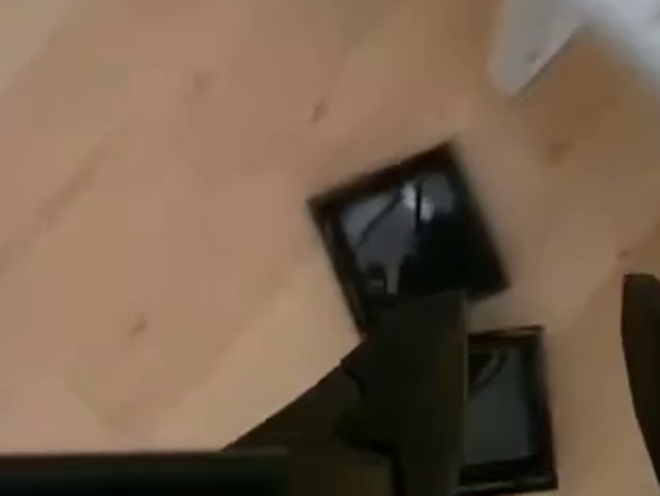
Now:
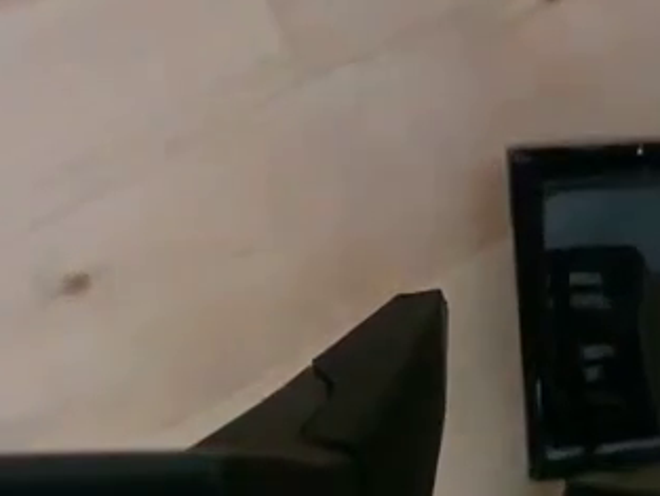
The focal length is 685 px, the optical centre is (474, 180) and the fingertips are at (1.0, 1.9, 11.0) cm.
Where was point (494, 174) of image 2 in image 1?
[306, 213]
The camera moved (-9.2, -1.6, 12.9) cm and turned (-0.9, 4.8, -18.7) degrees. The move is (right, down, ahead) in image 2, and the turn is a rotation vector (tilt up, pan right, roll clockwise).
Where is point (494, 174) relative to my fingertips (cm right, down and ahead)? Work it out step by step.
Match in image 1: (306, 213)
Lens distortion: small
Corrected for the turn = (306, 213) rotated by (0.9, -4.8, 18.7) degrees = (245, 137)
Parallax in x = 245 - 494 = -249 px
Pixels from centre = 245 - 474 = -229 px
Depth = (focal length * move right - pixels from centre * move ahead) / parallax = (685 * (-9.2) - (-229) * 12.9) / (-249) = (-6302 - (-2954.1)) / (-249) = -3347.9 / (-249) = 13.4 cm
Right of the camera = (x - centre x) * depth / focal length = (494 - 474) * 13.4 / 685 = 0.4 cm
Down from the camera = (y - centre y) * depth / focal length = (174 - 180) * 13.4 / 685 = -0.1 cm
From the fingertips = (right, down, depth) - fingertips = (0.4, -0.1, 13.4) - (1.0, 1.9, 11.0) = (-0.6, -2.0, 2.4) cm
Between the fingers? no
